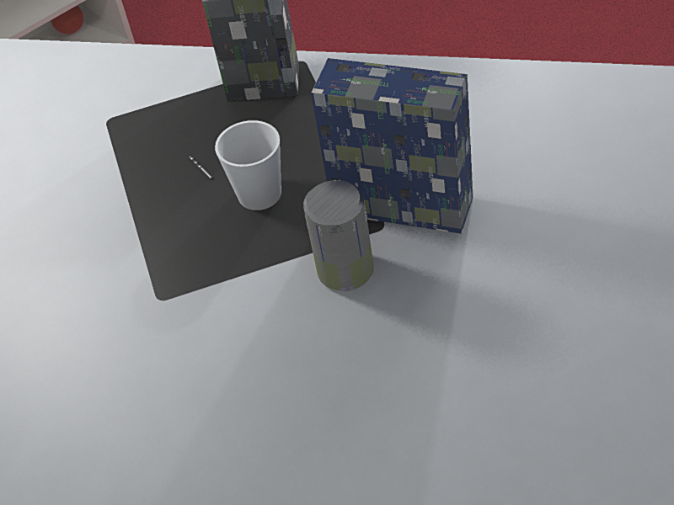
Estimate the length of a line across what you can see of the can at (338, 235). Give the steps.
Real size ≈ 6.5 cm
Opposite edges: (310, 240), (368, 230)
Size in the image = sqrt((368 - 310)^2 + (240 - 230)^2) = 59 px
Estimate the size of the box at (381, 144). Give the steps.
Real size ≈ 17.2 cm
Opposite edges: (318, 137), (470, 154)
Size in the image = sqrt((470 - 318)^2 + (154 - 137)^2) = 153 px
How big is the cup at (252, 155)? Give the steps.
Real size ≈ 10.7 cm
Opposite edges: (237, 123), (275, 203)
Size in the image = sqrt((275 - 237)^2 + (203 - 123)^2) = 89 px
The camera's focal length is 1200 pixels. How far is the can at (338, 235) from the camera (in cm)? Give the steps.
Distance = focal length * real size / size in the image = 1200 * 6.5 / 59 = 132.2 cm
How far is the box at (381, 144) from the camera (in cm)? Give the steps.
Distance = focal length * real size / size in the image = 1200 * 17.2 / 153 = 134.9 cm
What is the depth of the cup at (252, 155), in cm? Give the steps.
Distance = focal length * real size / size in the image = 1200 * 10.7 / 89 = 144.3 cm
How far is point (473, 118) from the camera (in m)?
1.525
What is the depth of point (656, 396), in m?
1.226
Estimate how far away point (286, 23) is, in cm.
152.3
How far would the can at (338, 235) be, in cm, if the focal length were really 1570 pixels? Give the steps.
Distance = focal length * real size / size in the image = 1570 * 6.5 / 59 = 173.0 cm
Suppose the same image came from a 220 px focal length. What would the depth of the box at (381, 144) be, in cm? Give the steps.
Distance = focal length * real size / size in the image = 220 * 17.2 / 153 = 24.7 cm
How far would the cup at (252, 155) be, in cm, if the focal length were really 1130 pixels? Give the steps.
Distance = focal length * real size / size in the image = 1130 * 10.7 / 89 = 135.9 cm
